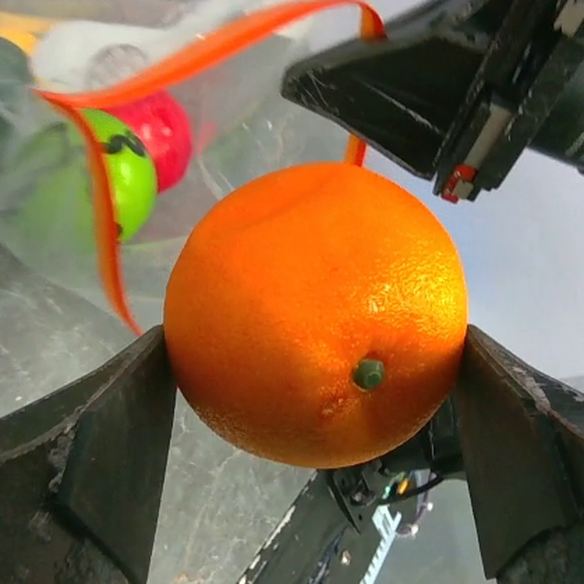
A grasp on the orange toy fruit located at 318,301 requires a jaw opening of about 6.8 centimetres.
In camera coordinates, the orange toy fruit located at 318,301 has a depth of 10.9 centimetres.
